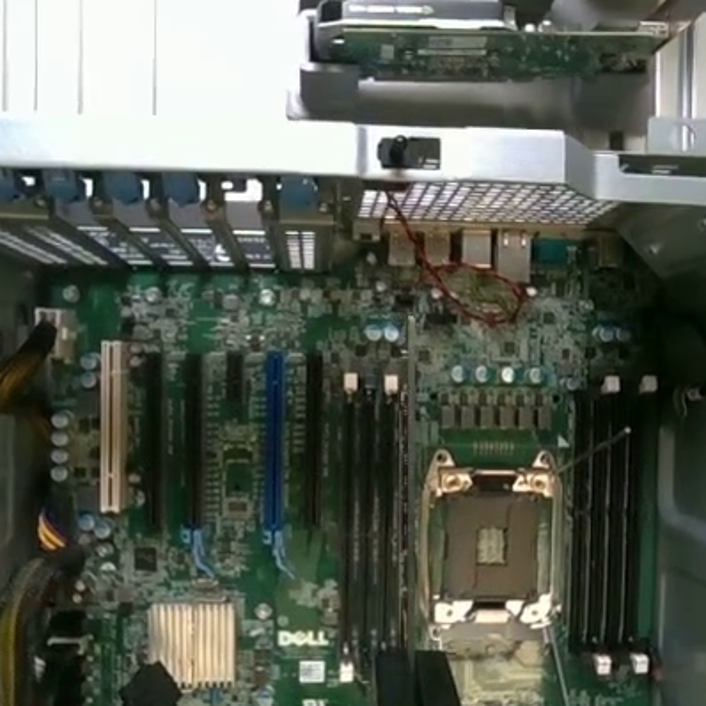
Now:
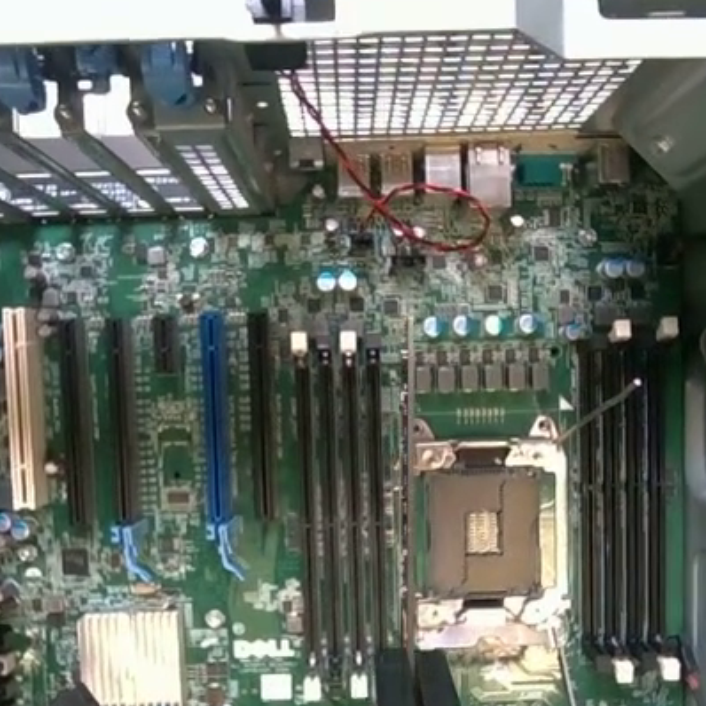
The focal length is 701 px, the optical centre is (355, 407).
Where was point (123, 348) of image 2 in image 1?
[201, 379]
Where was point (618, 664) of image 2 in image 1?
[598, 658]
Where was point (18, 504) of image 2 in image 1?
[104, 507]
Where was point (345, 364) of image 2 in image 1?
[385, 401]
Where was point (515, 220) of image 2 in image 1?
[529, 291]
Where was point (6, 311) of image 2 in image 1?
[104, 343]
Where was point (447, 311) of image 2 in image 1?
[470, 361]
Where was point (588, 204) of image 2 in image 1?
[587, 280]
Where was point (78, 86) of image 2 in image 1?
[222, 185]
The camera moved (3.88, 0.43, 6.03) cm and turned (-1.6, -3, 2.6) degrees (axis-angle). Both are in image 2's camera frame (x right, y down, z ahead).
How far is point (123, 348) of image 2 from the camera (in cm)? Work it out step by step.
In image 1: (201, 379)
Lens distortion: small
Without the rotation = (201, 379) rotated by (1.6, 3, -2.6) degrees = (237, 366)
Parallax in x = 237 - 123 = 114 px
Pixels from centre = 237 - 355 = -118 px
Depth = (focal length * move right - pixels from centre * move ahead) / parallax = (701 * 3.88 - (-118) * 6.03) / 114 = (2719.88 - (-711.54)) / 114 = 3431.42 / 114 = 30.1 cm
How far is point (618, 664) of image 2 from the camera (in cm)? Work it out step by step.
In image 1: (598, 658)
Lens distortion: small
Without the rotation = (598, 658) rotated by (1.6, 3, -2.6) degrees = (648, 629)
Parallax in y = 629 - 664 = -35 px
Pixels from centre = 629 - 407 = 222 px
Depth = (focal length * move down - pixels from centre * move ahead) / parallax = (701 * 0.43 - 222 * 6.03) / (-35) = (301.43 - 1338.66) / (-35) = -1037.23 / (-35) = 29.6 cm
